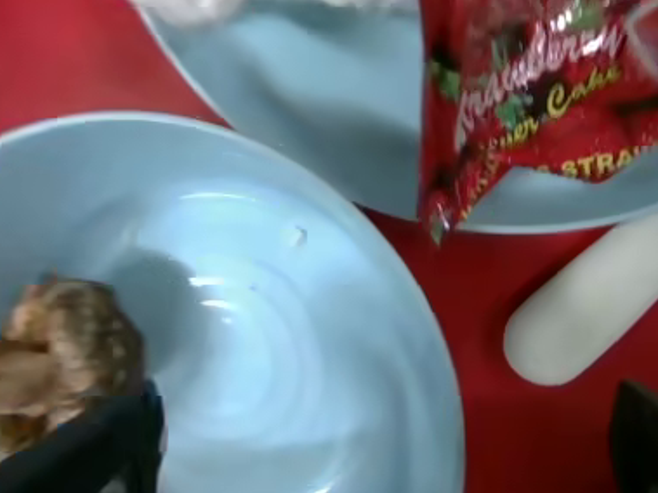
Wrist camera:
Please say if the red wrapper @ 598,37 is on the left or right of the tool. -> right
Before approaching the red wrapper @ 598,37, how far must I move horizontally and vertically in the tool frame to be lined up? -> To center the red wrapper @ 598,37 on the tool axis, the gripper moves 4.4 centimetres to the right and 5.3 centimetres up.
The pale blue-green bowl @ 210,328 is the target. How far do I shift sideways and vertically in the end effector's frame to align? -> You'd move 4.6 centimetres to the left and 2.0 centimetres down.
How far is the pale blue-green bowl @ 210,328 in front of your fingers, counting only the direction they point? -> Approx. 4.7 centimetres.
